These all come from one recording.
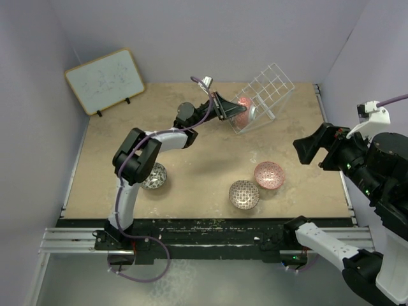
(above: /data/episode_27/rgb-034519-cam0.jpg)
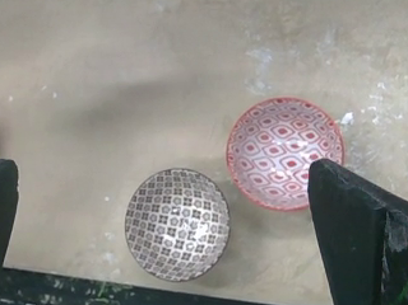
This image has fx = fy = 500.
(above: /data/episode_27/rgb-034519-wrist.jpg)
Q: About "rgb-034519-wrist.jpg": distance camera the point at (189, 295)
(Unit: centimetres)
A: 56.8
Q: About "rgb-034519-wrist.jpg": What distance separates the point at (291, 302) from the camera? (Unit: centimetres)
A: 54.1
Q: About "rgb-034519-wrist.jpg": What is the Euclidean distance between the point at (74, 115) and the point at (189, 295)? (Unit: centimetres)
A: 27.1
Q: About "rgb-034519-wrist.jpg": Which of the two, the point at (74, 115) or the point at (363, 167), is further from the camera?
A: point at (74, 115)
